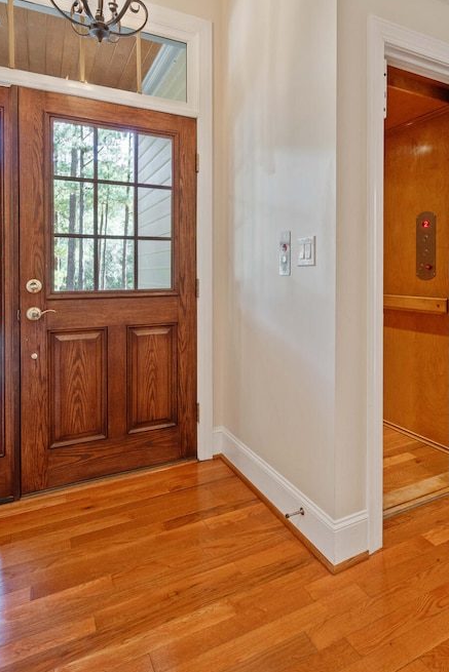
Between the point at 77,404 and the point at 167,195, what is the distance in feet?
4.23

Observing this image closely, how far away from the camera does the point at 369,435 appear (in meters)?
1.75

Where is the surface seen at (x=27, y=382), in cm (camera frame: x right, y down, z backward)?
(-101, 22, -231)

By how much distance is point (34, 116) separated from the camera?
2136 millimetres

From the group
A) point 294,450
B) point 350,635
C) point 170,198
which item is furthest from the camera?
point 170,198

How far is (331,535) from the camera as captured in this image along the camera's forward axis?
1725 millimetres

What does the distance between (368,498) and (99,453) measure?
4.83 feet

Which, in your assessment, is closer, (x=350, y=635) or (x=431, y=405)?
(x=350, y=635)

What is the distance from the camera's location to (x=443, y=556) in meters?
1.78

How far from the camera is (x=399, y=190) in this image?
2.90 meters

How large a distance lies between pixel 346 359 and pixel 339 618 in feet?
2.84

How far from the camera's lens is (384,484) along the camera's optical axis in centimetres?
238

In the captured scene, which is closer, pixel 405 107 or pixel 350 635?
pixel 350 635

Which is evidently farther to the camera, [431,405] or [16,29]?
[431,405]

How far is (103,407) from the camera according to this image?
8.14 feet

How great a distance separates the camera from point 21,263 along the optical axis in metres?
2.22

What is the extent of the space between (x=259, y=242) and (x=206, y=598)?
155 centimetres

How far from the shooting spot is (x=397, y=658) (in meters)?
1.35

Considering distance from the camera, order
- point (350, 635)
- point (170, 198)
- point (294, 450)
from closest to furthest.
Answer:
point (350, 635) < point (294, 450) < point (170, 198)

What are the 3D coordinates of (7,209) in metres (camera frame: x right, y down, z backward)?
(-1.08, -0.65, -2.16)

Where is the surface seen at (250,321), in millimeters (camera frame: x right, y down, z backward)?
(149, -91, -2360)

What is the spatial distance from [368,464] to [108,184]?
194cm

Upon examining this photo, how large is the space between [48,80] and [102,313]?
124cm
